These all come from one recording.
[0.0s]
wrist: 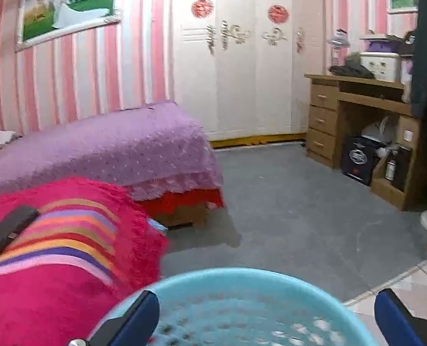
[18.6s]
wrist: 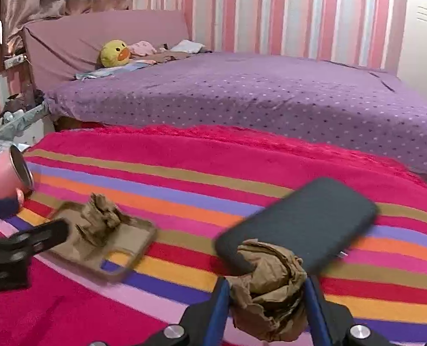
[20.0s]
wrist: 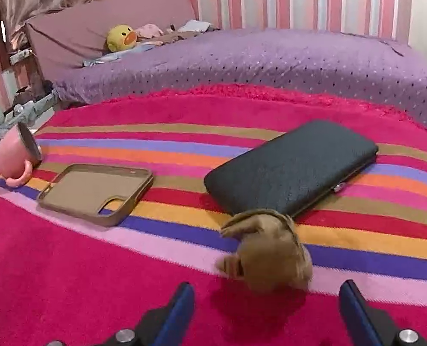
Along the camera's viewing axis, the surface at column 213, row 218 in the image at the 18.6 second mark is 25 cm out.
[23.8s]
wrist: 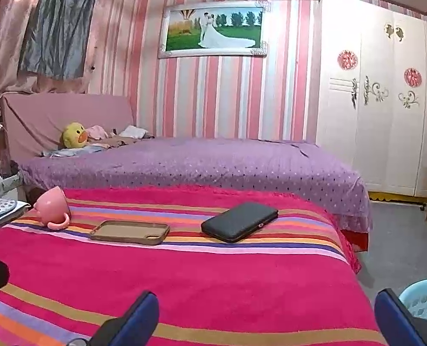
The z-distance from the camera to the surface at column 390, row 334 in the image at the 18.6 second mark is 12 cm.
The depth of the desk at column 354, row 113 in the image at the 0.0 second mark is 173 cm.
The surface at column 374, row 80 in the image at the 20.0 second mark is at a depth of 68 cm.
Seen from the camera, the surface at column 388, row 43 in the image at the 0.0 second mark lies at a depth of 145 cm.
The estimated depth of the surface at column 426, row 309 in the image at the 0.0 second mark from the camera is 59 cm.
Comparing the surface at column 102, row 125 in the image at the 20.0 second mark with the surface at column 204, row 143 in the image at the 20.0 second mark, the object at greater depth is the surface at column 102, row 125 in the image at the 20.0 second mark.
